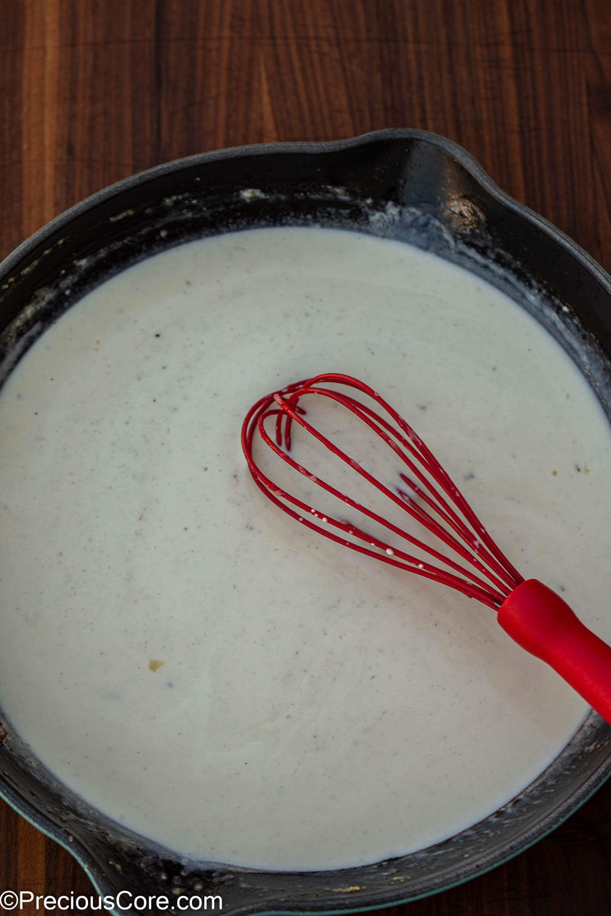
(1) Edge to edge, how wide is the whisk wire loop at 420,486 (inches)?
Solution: I'd estimate 2.1 in.
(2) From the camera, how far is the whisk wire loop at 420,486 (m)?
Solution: About 0.508 m from the camera.
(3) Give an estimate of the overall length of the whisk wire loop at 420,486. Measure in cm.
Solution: 12.7 cm or so.
